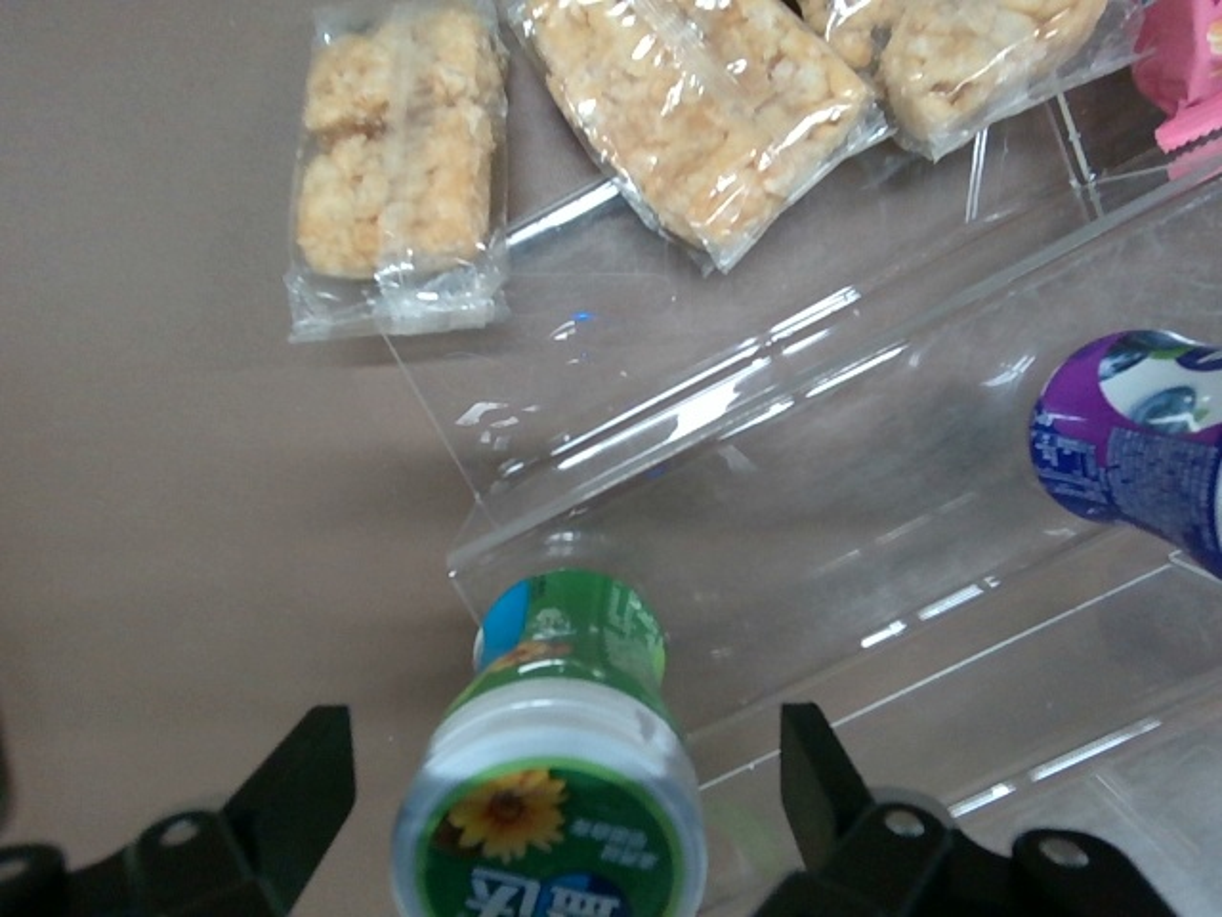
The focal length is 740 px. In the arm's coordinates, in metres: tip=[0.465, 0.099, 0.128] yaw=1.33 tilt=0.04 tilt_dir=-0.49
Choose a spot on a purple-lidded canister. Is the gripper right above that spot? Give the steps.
Purple-lidded canister: at (1127, 421)
Spot straight below the gripper: (573, 712)
Error right in the picture ≈ 0.122 m
Error up in the picture ≈ 0.059 m
Picture right, in the arm's axes = (cos(yaw), sin(yaw)) = (cos(1.33), sin(1.33)) = (0.238, 0.971)
Picture up, in the arm's axes = (-sin(yaw), cos(yaw)) = (-0.971, 0.238)
Move = error right × picture right + error up × picture up = 0.122 × (0.238, 0.971) + 0.059 × (-0.971, 0.238) = (-0.028, 0.133) m
New position = tip + move = (0.465, 0.099) + (-0.028, 0.133) = (0.437, 0.232) m
Length of the move = √((-0.028)² + 0.133²) = 0.136 m
Lined up (within 0.02 m)? 0.136 ≥ 0.02, so no
